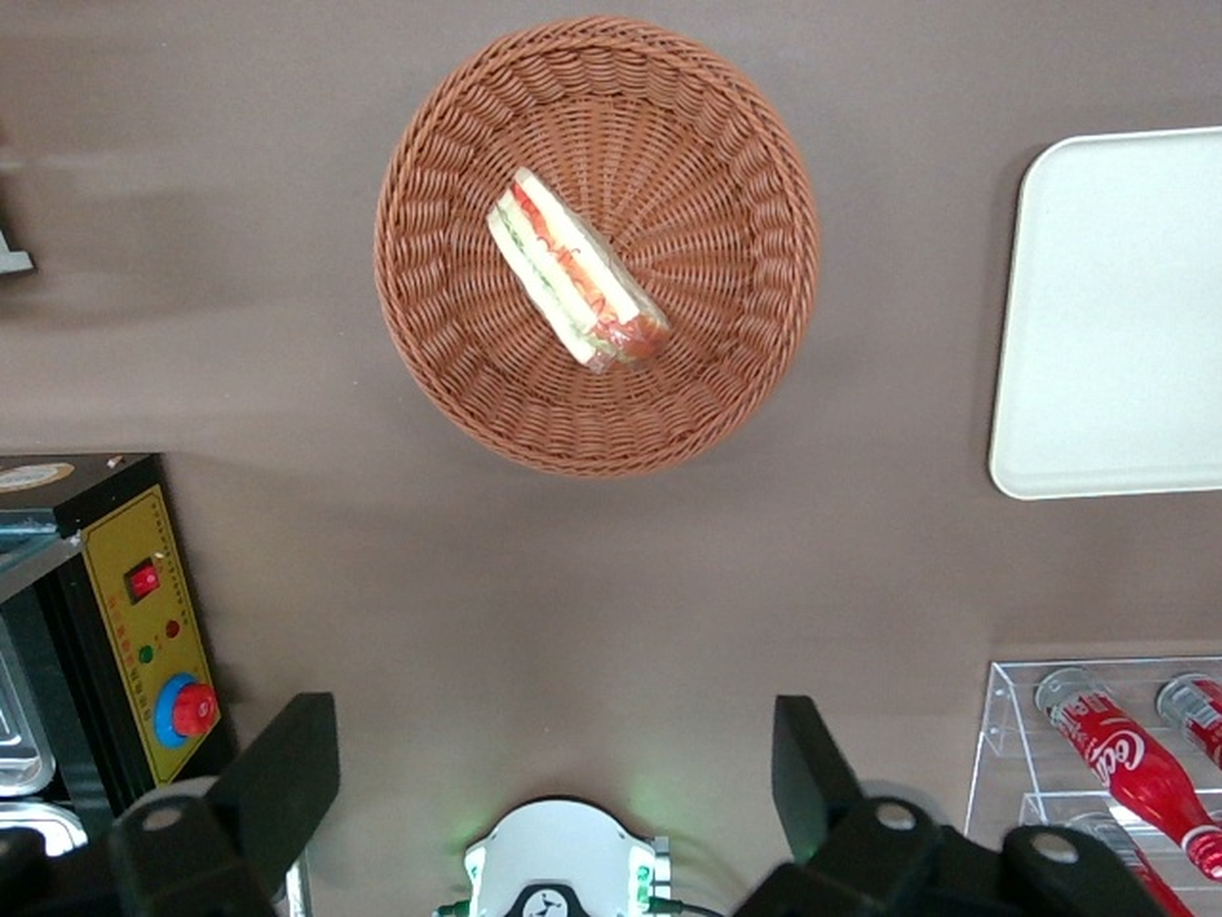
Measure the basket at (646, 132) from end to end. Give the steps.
Physical size ≈ 28.6 cm
Edges: (438, 88), (755, 406)
Apparent size = sqrt((755 - 438)^2 + (406 - 88)^2) = 449 px
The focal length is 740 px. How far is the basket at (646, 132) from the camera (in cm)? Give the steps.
Distance from the camera = focal length * physical size / apparent size = 740 * 28.6 / 449 = 47.1 cm
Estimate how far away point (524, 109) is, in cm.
49.0
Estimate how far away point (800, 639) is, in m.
0.65
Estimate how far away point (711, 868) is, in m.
0.74
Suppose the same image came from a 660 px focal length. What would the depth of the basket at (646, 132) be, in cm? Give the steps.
Distance from the camera = focal length * physical size / apparent size = 660 * 28.6 / 449 = 42.0 cm
